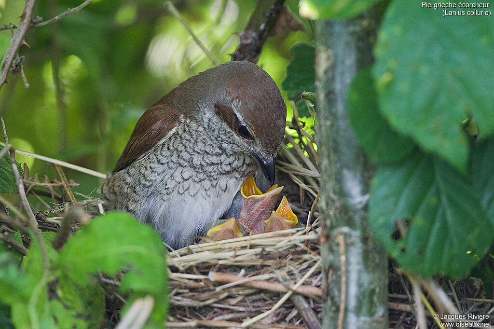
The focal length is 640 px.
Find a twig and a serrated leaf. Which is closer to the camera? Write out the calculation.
Twig: at (266, 284), depth ≈ 22.2 cm
Serrated leaf: at (120, 254), depth ≈ 17.6 cm
Comparison: 17.6 < 22.2
Closer: serrated leaf
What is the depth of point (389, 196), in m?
0.182
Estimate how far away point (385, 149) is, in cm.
17.7
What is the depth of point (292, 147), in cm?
32.0
